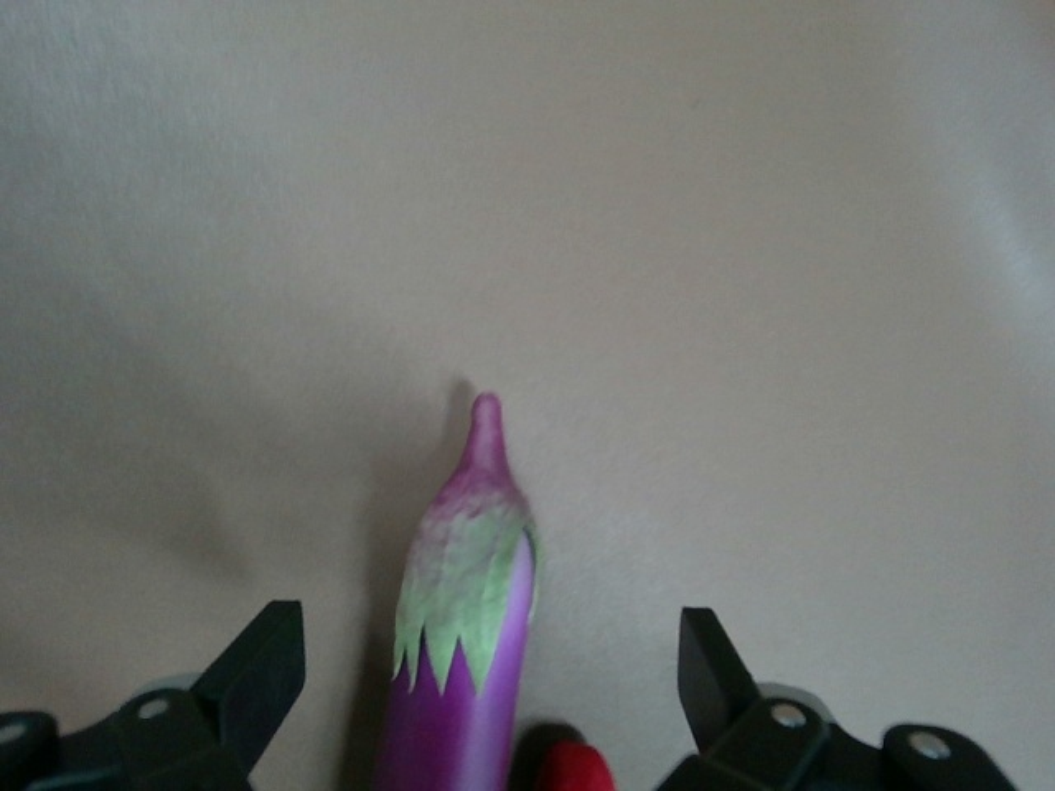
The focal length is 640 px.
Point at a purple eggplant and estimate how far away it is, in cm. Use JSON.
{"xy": [467, 597], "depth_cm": 15.9}
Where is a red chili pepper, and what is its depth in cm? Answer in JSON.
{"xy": [572, 767], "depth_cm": 19.2}
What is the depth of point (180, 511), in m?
0.171
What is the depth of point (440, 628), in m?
0.159
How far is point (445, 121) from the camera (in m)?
0.186
